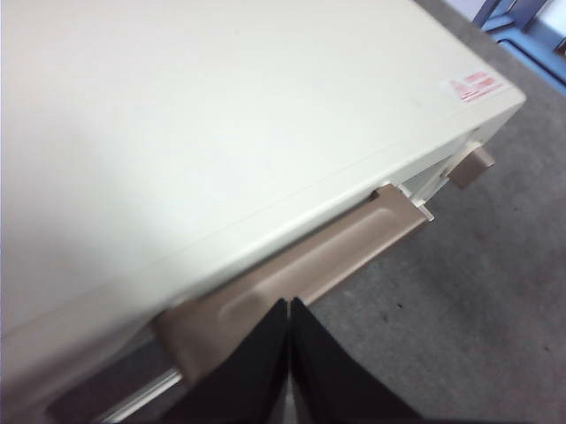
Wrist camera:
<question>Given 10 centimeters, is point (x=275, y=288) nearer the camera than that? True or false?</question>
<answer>false</answer>
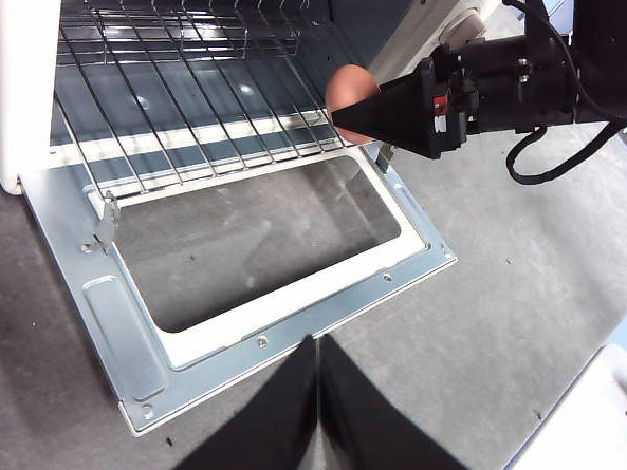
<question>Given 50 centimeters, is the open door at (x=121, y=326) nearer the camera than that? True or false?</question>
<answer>true</answer>
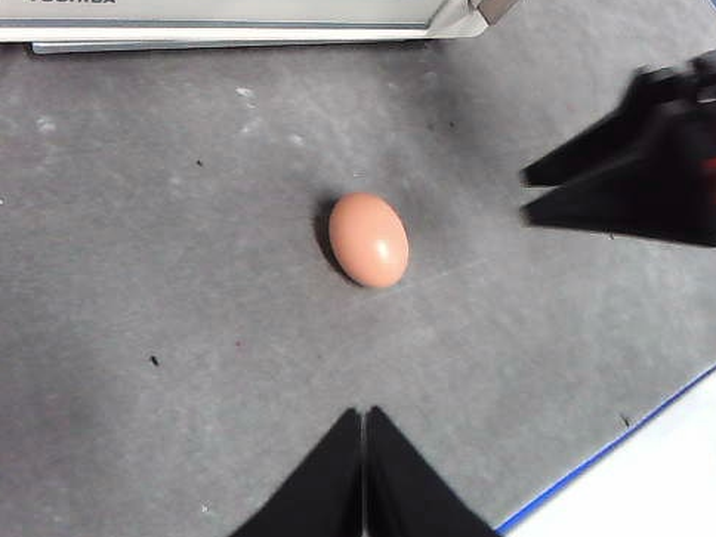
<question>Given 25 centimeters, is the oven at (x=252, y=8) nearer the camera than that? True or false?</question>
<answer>false</answer>
